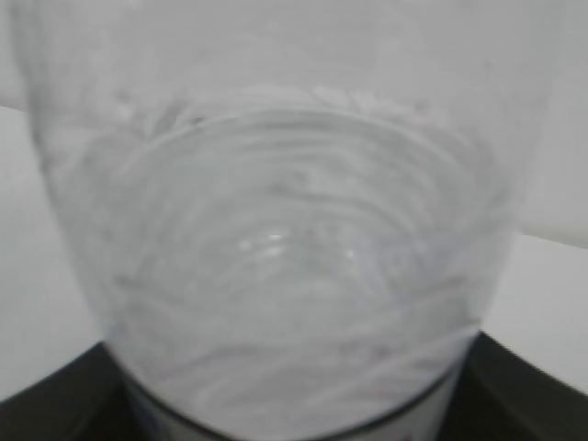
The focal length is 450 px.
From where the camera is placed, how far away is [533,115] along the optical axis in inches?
13.69

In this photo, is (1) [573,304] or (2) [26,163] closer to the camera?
(1) [573,304]

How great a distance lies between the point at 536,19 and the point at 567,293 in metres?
0.195

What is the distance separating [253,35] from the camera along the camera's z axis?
0.388 meters

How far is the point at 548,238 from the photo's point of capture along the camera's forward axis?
0.396 m

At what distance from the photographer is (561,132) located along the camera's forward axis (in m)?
0.346

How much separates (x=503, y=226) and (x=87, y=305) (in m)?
0.335

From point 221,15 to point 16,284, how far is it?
26.7 cm

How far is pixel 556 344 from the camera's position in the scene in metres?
0.292

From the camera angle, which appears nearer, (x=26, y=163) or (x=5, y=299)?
(x=5, y=299)

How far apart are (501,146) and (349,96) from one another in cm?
13.0

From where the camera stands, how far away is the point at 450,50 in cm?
34.5

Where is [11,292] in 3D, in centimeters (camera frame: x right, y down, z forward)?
(-20.0, 6.2, 32.0)

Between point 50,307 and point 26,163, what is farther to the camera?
point 26,163

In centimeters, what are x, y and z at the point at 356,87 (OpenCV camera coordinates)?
(5.2, -10.2, 39.4)

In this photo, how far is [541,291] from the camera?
33.1 centimetres

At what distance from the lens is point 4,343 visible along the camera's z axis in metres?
0.283

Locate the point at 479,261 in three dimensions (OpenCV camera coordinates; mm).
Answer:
(143, 45, 355)

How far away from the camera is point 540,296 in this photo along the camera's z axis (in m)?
0.327

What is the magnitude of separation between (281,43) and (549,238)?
288 millimetres

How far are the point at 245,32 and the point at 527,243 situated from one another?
29.7 cm
